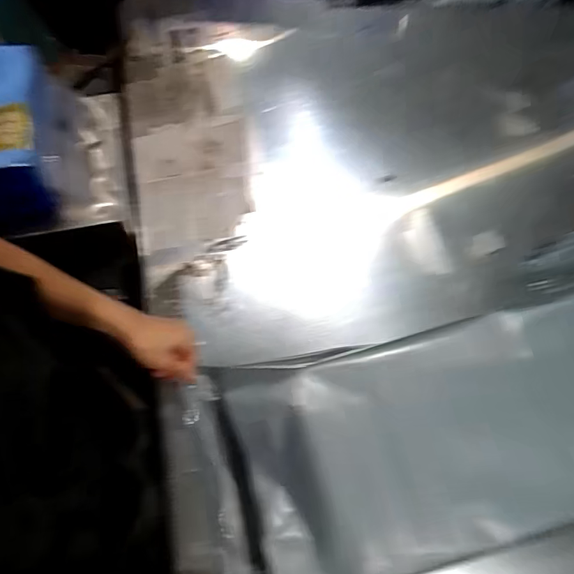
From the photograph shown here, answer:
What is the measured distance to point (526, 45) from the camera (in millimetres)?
912

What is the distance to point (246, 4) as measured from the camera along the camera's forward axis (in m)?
0.84

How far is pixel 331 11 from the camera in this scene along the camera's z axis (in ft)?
2.77

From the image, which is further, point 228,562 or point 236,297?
point 236,297

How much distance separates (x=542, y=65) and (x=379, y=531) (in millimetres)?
917

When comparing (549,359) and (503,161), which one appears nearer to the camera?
(549,359)

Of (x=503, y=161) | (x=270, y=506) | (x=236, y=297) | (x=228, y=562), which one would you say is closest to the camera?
(x=270, y=506)

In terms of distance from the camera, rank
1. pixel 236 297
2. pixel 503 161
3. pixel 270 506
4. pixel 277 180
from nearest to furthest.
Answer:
pixel 270 506, pixel 236 297, pixel 277 180, pixel 503 161

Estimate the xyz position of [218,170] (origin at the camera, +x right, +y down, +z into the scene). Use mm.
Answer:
(-116, -194, 686)

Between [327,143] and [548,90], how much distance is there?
0.50 meters

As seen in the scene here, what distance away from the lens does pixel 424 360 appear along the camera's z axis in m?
0.51

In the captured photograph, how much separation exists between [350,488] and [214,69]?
2.246 ft

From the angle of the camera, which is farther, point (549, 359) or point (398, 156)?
point (398, 156)

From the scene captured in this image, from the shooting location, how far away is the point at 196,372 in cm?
54.5

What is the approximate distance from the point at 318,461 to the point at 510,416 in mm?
205

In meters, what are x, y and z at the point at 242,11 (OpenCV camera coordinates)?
(-0.096, -0.574, 0.845)

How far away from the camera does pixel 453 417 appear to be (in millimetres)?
494

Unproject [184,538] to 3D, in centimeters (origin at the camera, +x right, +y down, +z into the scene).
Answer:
(-12.4, 29.5, 51.4)

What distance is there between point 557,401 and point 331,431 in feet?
0.78

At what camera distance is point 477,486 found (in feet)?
1.56

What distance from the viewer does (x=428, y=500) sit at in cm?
46.5

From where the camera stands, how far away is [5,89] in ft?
1.60

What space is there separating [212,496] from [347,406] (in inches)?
8.01
